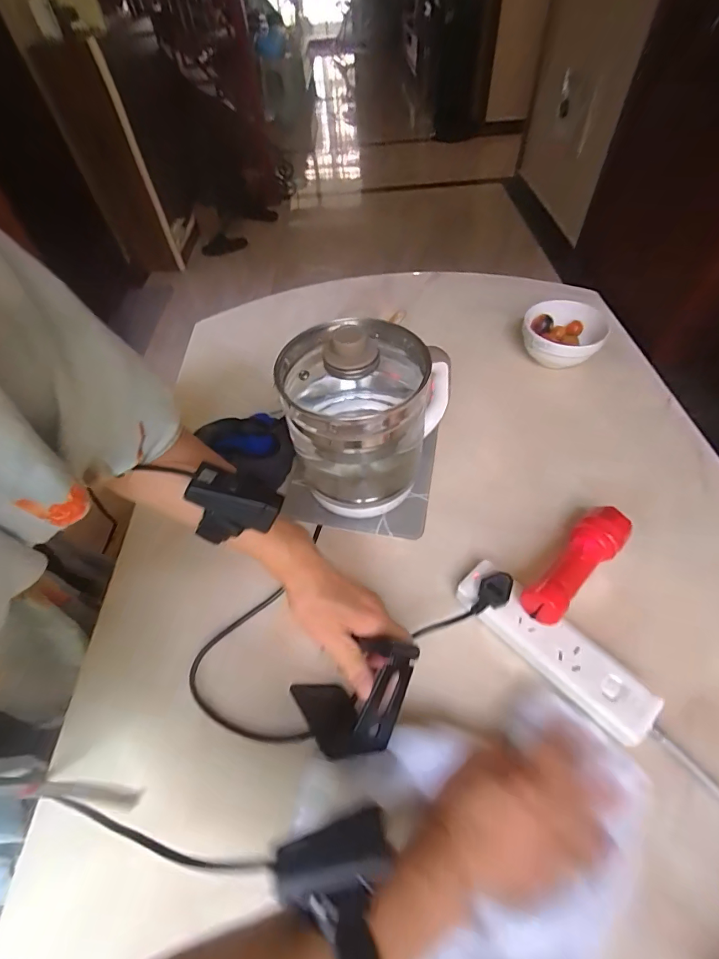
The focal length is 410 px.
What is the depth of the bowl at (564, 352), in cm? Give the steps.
Edges: (520, 331), (609, 331)
Physical size ≈ 14.8 cm
Size in the image = 609 - 520 = 89 px
Depth = focal length · physical size / size in the image = 410 · 14.8 / 89 = 68.2 cm
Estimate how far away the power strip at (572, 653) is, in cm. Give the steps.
Edges: (466, 574), (651, 730)
Physical size ≈ 24.5 cm
Size in the image = √((651 - 466)² + (730 - 574)²) = 242 px
Depth = focal length · physical size / size in the image = 410 · 24.5 / 242 = 41.5 cm
